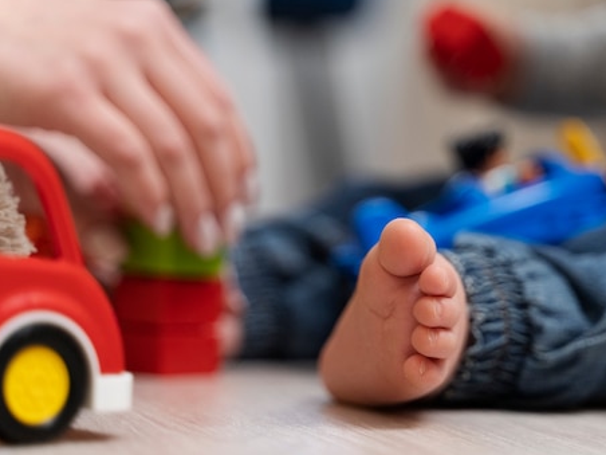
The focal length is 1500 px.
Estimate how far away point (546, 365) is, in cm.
61.1
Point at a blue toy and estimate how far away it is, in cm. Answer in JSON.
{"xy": [498, 214], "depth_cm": 72.9}
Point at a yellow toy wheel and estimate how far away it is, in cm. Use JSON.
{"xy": [34, 385], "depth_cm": 51.6}
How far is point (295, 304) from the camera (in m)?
0.806
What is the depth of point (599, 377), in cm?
62.6
